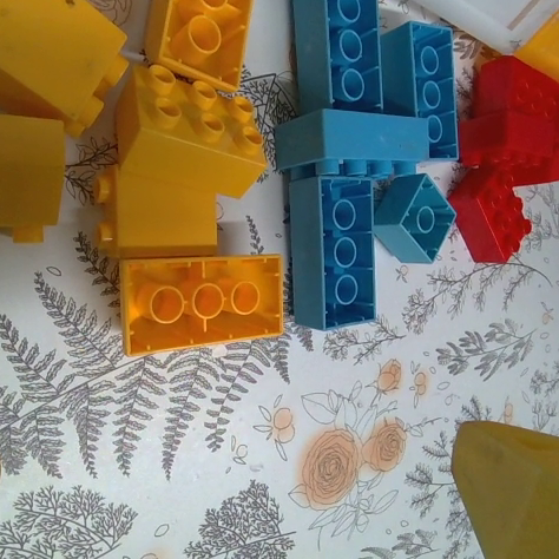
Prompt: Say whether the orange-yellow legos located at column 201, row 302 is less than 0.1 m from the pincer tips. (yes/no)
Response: Yes

